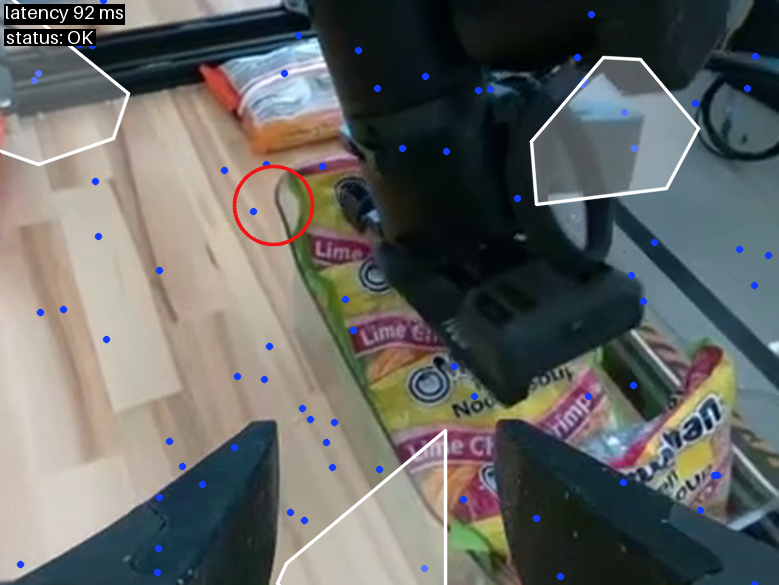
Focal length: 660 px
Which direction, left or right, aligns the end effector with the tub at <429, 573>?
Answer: right
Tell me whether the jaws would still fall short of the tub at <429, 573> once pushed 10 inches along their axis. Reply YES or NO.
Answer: NO
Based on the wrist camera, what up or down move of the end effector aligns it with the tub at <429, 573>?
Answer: 7.0 inches down
